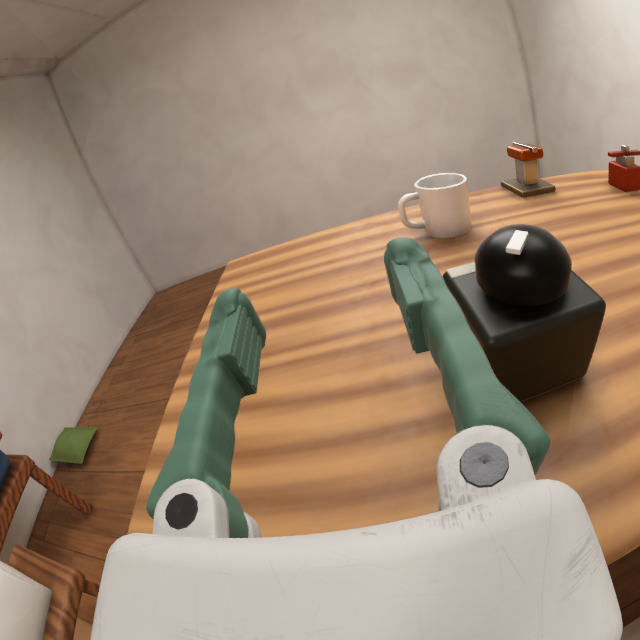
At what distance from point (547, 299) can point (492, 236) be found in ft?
0.20

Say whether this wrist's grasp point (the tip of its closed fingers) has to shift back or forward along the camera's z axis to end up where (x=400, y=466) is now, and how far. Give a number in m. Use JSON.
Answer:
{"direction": "forward", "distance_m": 0.093}

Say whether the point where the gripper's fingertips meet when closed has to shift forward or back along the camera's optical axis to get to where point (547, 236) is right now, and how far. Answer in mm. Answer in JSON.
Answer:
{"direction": "forward", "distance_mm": 50}

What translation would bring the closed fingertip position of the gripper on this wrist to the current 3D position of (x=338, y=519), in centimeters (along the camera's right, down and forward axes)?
(1.3, 15.7, 7.4)

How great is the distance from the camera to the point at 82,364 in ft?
7.01

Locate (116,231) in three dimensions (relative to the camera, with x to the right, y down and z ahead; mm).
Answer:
(-2132, -927, 2889)

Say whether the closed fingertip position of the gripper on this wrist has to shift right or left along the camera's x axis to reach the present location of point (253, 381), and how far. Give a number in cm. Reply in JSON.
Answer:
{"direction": "left", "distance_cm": 2.4}

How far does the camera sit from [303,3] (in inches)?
70.22

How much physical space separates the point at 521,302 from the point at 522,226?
6.0 cm

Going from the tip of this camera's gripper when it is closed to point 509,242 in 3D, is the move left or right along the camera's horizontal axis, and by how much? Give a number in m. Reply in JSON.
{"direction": "right", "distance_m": 0.122}

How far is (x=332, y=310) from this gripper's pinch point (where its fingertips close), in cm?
28.6

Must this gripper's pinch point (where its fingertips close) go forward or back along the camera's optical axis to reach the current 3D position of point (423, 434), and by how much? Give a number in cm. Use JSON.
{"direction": "forward", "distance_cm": 10.9}

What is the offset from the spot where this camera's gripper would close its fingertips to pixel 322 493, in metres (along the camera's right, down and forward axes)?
(0.002, 0.145, 0.095)

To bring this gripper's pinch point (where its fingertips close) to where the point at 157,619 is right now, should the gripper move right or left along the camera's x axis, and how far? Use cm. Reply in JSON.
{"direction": "left", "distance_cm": 2.6}

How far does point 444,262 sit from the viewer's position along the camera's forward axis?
42.7 cm

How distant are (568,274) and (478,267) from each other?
0.219 ft

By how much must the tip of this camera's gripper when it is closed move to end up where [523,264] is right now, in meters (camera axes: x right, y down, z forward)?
(0.131, -0.025, 0.046)

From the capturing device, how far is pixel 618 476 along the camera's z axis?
0.478 feet

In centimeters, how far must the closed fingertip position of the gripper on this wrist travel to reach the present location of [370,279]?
32.6

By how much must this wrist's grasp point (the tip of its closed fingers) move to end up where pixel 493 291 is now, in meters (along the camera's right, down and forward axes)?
(0.119, -0.009, 0.068)
